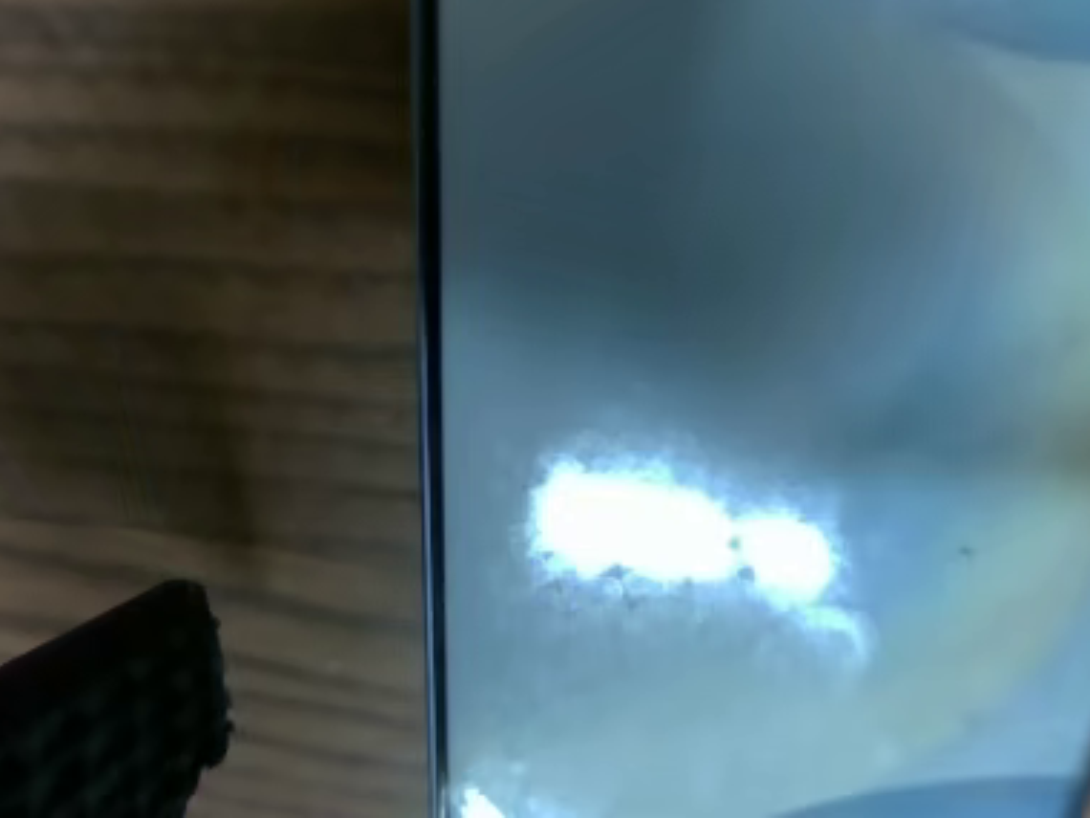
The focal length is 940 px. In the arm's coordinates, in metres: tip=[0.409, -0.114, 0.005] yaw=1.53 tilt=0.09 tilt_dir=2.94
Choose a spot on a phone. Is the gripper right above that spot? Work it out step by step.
Phone: at (887, 47)
Spot straight below the gripper: (661, 588)
Offset right in the picture ≈ 0.020 m
Offset up in the picture ≈ 0.058 m
Picture right, in the arm's axes = (cos(yaw), sin(yaw)) = (cos(1.53), sin(1.53)) = (0.041, 0.999)
Picture up, in the arm's axes = (-sin(yaw), cos(yaw)) = (-0.999, 0.041)
Move = offset right · picture right + offset up · picture up = 0.020 · (0.041, 0.999) + 0.058 · (-0.999, 0.041) = (-0.057, 0.022) m
New position = tip + move = (0.409, -0.114) + (-0.057, 0.022) = (0.352, -0.092) m
Length of the move = √((-0.057)² + 0.022²) = 0.061 m
Lined up (within 0.02 m)? 0.061 ≥ 0.02, so no
